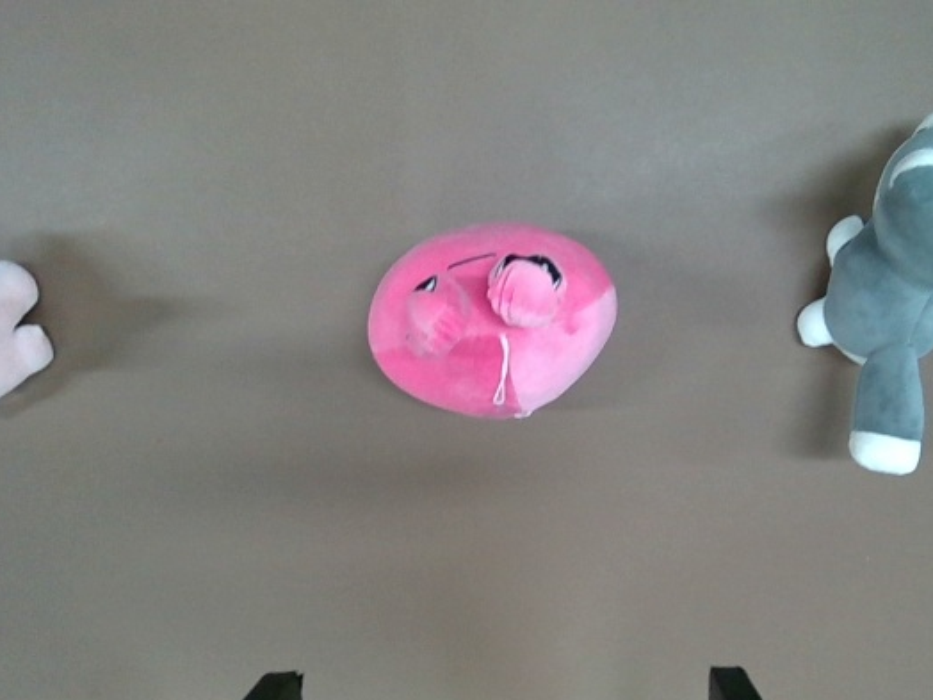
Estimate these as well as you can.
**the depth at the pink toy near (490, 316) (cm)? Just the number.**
45.7

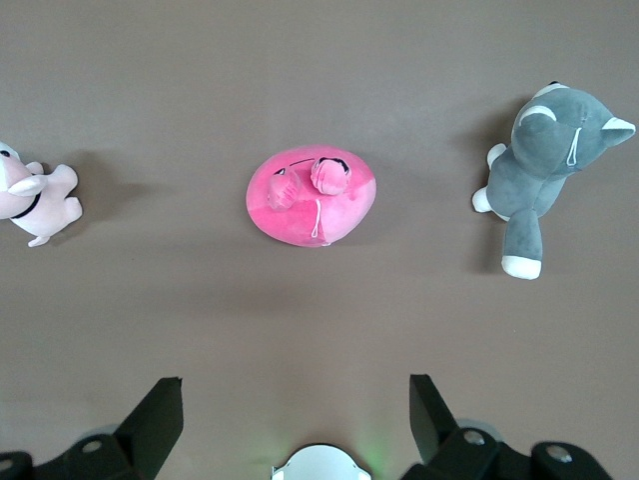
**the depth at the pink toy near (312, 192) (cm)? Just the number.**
49.5

